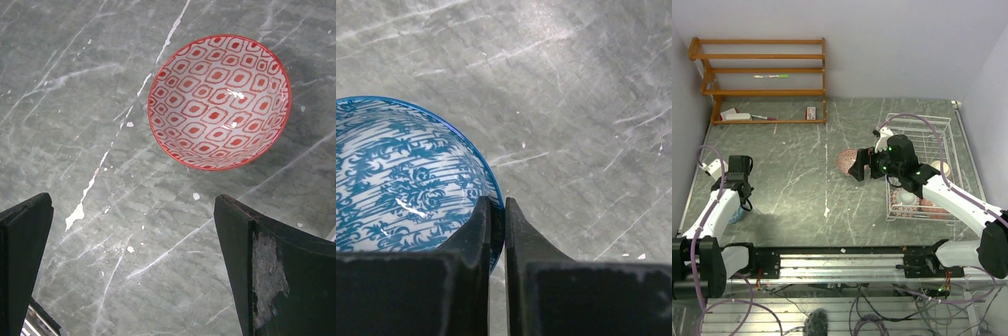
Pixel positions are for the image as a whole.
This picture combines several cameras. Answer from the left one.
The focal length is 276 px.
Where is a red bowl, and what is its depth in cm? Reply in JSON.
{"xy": [220, 101], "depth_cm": 27.5}
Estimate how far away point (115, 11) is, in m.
0.343
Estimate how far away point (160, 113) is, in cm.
26.1
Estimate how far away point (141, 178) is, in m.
0.310
